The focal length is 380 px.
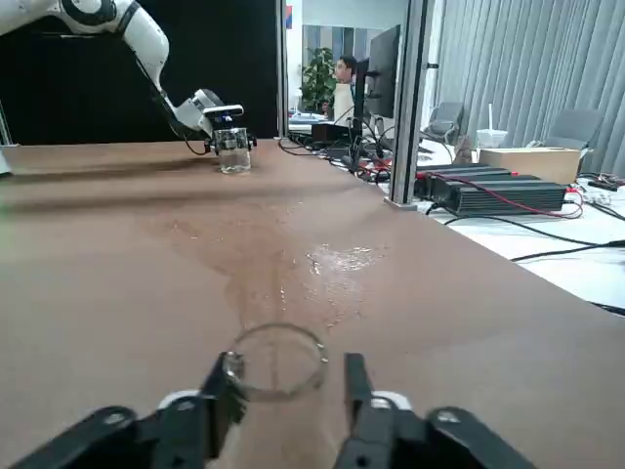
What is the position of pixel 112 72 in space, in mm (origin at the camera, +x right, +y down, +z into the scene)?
(-821, -667, 1532)

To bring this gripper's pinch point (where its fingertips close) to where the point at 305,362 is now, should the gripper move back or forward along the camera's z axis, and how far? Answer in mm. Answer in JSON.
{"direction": "forward", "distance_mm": 184}

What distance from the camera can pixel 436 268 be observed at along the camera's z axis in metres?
0.527

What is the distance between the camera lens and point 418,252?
57.8 cm

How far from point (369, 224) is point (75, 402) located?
519 millimetres

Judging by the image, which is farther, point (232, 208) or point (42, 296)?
point (232, 208)

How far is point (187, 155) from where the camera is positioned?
1376 millimetres

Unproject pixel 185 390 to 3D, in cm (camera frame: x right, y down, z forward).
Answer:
(-10.4, 12.5, 30.4)

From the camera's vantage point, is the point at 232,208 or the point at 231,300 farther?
the point at 232,208

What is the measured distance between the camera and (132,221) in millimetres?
695

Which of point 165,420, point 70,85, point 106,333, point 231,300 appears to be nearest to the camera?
point 165,420

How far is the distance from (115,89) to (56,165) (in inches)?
21.19

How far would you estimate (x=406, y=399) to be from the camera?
0.298 meters

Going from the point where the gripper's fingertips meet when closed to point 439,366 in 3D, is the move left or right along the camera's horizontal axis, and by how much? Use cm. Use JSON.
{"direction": "right", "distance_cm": 12.1}

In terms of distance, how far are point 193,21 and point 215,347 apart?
1578mm

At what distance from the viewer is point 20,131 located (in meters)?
1.529

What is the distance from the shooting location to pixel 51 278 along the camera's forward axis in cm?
47.9

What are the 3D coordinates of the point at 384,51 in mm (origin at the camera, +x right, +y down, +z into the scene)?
(276, -724, 1474)

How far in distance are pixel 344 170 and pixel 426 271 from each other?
701mm

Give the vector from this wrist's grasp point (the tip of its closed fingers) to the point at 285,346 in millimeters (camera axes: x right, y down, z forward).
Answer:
(-18, 51, 206)

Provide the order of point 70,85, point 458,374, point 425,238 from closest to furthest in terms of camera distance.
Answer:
point 458,374 < point 425,238 < point 70,85

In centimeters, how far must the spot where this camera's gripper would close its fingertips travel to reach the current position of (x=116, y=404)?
21.1

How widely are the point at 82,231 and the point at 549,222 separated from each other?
0.865m

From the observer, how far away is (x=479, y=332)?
38.5 centimetres

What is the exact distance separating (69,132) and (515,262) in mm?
1733

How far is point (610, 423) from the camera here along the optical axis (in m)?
0.281

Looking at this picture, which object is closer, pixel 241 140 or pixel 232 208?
pixel 232 208
